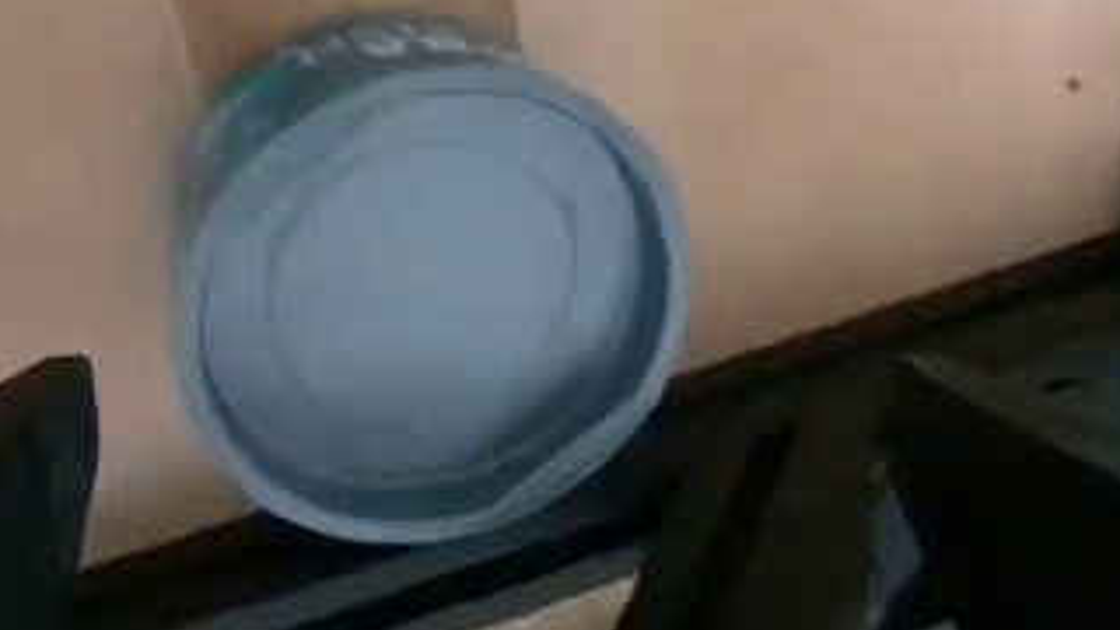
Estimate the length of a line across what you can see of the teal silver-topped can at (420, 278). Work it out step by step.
Physical size: about 6.0 cm
Endpoints: (176, 278), (684, 278)
Size in pixels = 684 - 176 = 508 px
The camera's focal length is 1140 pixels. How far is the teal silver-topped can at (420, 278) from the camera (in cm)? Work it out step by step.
Distance = focal length * physical size / size in pixels = 1140 * 6.0 / 508 = 13.5 cm
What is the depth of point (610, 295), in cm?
14.0
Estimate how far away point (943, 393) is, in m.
0.098
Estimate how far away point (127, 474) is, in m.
0.162
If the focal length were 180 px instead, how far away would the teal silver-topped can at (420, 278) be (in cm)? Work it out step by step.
Distance = focal length * physical size / size in pixels = 180 * 6.0 / 508 = 2.1 cm
